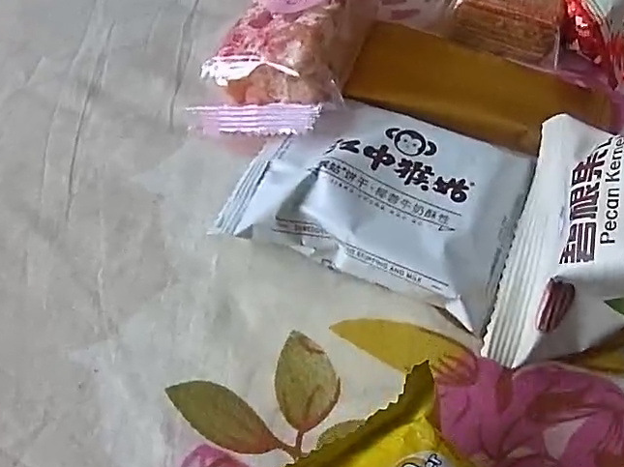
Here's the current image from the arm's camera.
From the camera's view, which side of the grey biscuit pack faces away from the pink bar located at (296, 40), right or left, so a sideways reach there won't hit the pink bar located at (296, 40)? Answer: right
Sweeping across the image from its right edge, which of the pink bar located at (296, 40) or the grey biscuit pack would the gripper draw level with first? Answer: the grey biscuit pack
If the photo is trimmed a little at a time from the bottom, which of the gold bar located at (460, 88) or the grey biscuit pack gets cut off first? Answer: the grey biscuit pack
Swinging the camera left or right would put the gold bar located at (460, 88) closer to the centre of view. Which is it? Answer: right
Which of the gold bar located at (460, 88) or the grey biscuit pack leaves more empty space between itself and the top of the image? Answer: the grey biscuit pack
Pulling the gold bar located at (460, 88) to centre it in the picture: is the leading edge its left or right side? Answer: left
